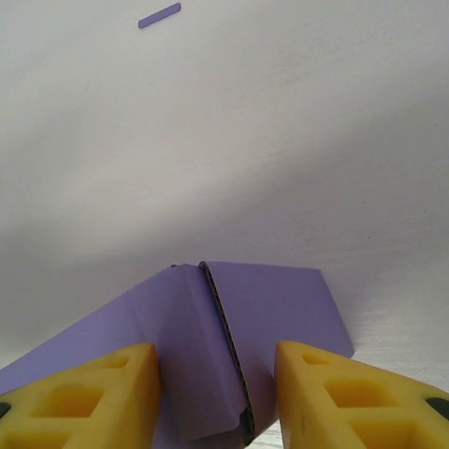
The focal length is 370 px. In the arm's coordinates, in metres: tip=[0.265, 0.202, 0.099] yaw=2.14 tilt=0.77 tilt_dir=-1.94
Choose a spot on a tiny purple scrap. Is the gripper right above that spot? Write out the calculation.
Tiny purple scrap: pixel (159, 15)
Going straight down, the gripper lands at: (215, 362)
Gap right in the picture ≈ -0.091 m
Gap up in the picture ≈ 0.194 m
Picture right, in the arm's axes = (cos(yaw), sin(yaw)) = (cos(2.14), sin(2.14)) = (-0.539, 0.842)
Picture up, in the arm's axes = (-sin(yaw), cos(yaw)) = (-0.842, -0.539)
Move = gap right × picture right + gap up × picture up = -0.091 × (-0.539, 0.842) + 0.194 × (-0.842, -0.539) = (-0.114, -0.181) m
New position = tip + move = (0.265, 0.202) + (-0.114, -0.181) = (0.151, 0.021) m
Length of the move = √((-0.114)² + (-0.181)²) = 0.214 m
Lined up (within 0.02 m)? 0.214 ≥ 0.02, so no
